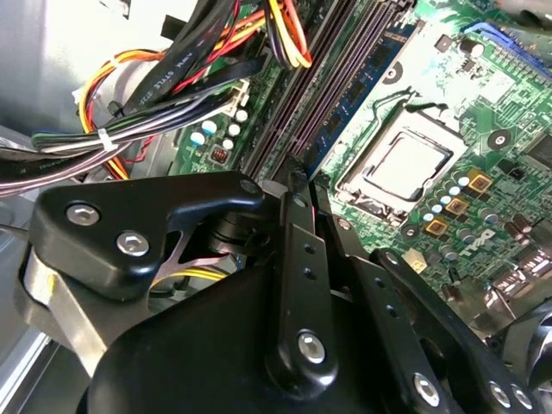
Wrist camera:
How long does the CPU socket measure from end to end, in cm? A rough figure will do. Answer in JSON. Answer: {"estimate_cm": 7}
